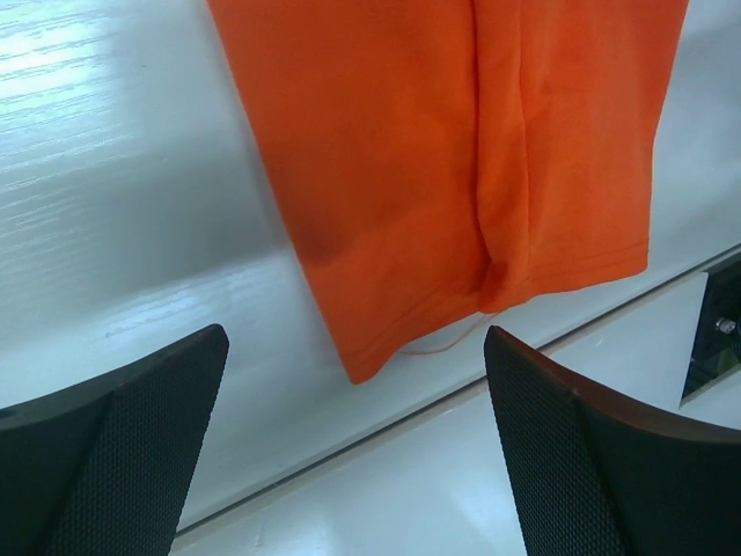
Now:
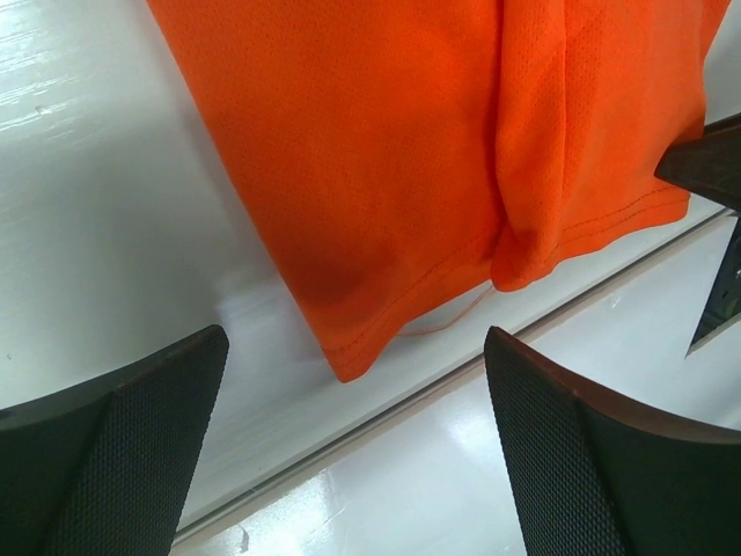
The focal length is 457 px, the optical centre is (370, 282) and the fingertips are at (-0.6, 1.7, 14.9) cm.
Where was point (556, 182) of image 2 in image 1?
[521, 225]
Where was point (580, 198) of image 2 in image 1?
[547, 242]
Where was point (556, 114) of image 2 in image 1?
[520, 174]
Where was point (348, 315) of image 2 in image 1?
[360, 324]
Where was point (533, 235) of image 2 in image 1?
[504, 266]
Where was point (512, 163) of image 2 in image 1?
[489, 211]
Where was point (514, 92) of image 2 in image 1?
[488, 158]
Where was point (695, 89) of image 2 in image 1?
[635, 165]
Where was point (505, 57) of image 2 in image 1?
[481, 133]
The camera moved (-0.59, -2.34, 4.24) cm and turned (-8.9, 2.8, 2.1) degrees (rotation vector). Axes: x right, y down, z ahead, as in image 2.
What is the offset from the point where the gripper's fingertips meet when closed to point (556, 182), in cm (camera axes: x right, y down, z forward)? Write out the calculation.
In image 1: (521, 225)
Lens distortion: small
Corrected for the turn = (521, 225) rotated by (8.9, -2.8, -2.1) degrees = (498, 147)
Disparity in x = 498 − 556 = -58 px
Pixels from centre = 498 − 370 = 128 px
Depth = (focal length × move right − pixels from centre × move ahead) / disparity = (457 × (-0.59) − 128 × 4.24) / (-58) = (-269.63 − 542.72) / (-58) = -812.35 / (-58) = 14.0 cm
Right of the camera = (x − centre x) × depth / focal length = (556 − 370) × 14.0 / 457 = 5.7 cm
Down from the camera = (y − centre y) × depth / focal length = (182 − 282) × 14.0 / 457 = -3.1 cm
Offset = (right, down, depth) − fingertips = (5.7, -3.1, 14.0) − (-0.6, 1.7, 14.9) = (6.3, -4.8, -0.9) cm
Would closing now pinch that exact spot? no
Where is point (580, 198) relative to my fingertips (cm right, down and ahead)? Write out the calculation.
In image 1: (547, 242)
Lens distortion: small
Corrected for the turn = (547, 242) rotated by (8.9, -2.8, -2.1) degrees = (523, 164)
Disparity in x = 523 − 580 = -57 px
Pixels from centre = 523 − 370 = 153 px
Depth = (focal length × move right − pixels from centre × move ahead) / disparity = (457 × (-0.59) − 153 × 4.24) / (-57) = (-269.63 − 648.72) / (-57) = -918.35 / (-57) = 16.1 cm
Right of the camera = (x − centre x) × depth / focal length = (580 − 370) × 16.1 / 457 = 7.4 cm
Down from the camera = (y − centre y) × depth / focal length = (198 − 282) × 16.1 / 457 = -3.0 cm
Offset = (right, down, depth) − fingertips = (7.4, -3.0, 16.1) − (-0.6, 1.7, 14.9) = (8.0, -4.7, 1.2) cm
Would closing now pinch that exact spot? no
